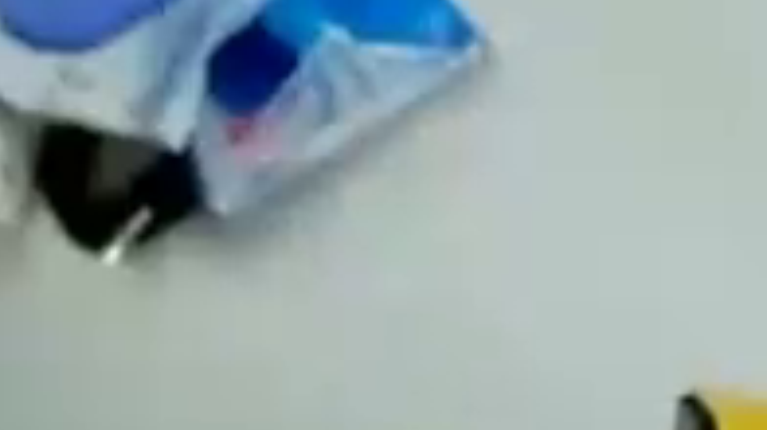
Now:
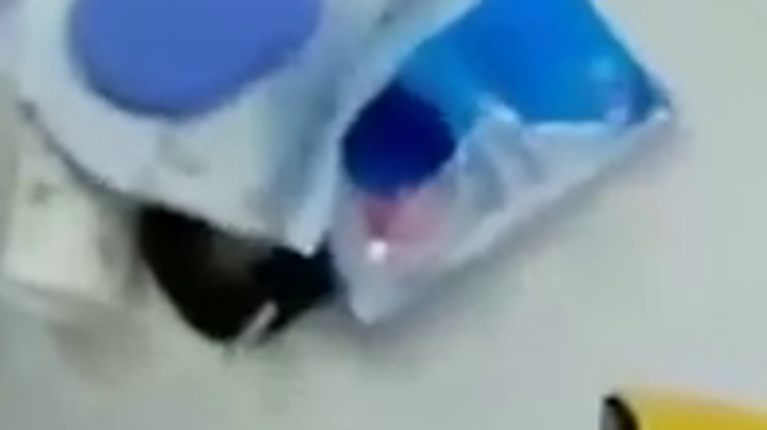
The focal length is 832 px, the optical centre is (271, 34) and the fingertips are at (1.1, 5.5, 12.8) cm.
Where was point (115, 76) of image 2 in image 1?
[23, 18]
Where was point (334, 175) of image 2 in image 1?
[199, 86]
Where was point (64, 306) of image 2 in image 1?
out of view
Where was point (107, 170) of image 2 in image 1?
[12, 93]
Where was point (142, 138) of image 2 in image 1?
[43, 67]
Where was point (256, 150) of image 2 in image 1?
[136, 69]
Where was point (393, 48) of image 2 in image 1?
out of view
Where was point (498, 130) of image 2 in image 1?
[335, 49]
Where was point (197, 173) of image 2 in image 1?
[87, 90]
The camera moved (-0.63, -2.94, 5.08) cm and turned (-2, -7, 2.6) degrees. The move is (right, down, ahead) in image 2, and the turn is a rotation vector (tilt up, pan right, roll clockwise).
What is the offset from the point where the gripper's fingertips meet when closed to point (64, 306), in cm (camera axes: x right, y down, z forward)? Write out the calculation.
In image 1: out of view, so can't triangulate
Depth ≈ 31.3 cm
Right of the camera ≈ -8.3 cm
Down from the camera ≈ 10.9 cm
From the fingertips = (right, down, depth) - fingertips = (-8.3, 10.9, 31.3) - (1.1, 5.5, 12.8) = (-9.4, 5.4, 18.5) cm
Between the fingers? no
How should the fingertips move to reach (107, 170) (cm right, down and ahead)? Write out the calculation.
In image 1: (12, 93)
Lens distortion: small
Without the rotation = (12, 93) rotated by (2, 7, -2.6) degrees = (122, 72)
Disparity in y = 72 - 170 = -98 px
Pixels from centre = 72 - 34 = 38 px
Depth = (focal length · move down - pixels from centre · move ahead) / disparity = (832 · (-2.94) - 38 · 5.08) / (-98) = (-2446.08 - 193.04) / (-98) = -2639.12 / (-98) = 26.9 cm
Right of the camera = (x - centre x) · depth / focal length = (107 - 271) · 26.9 / 832 = -5.3 cm
Down from the camera = (y - centre y) · depth / focal length = (170 - 34) · 26.9 / 832 = 4.4 cm
From the fingertips = (right, down, depth) - fingertips = (-5.3, 4.4, 26.9) - (1.1, 5.5, 12.8) = (-6.4, -1.1, 14.1) cm
Between the fingers? no
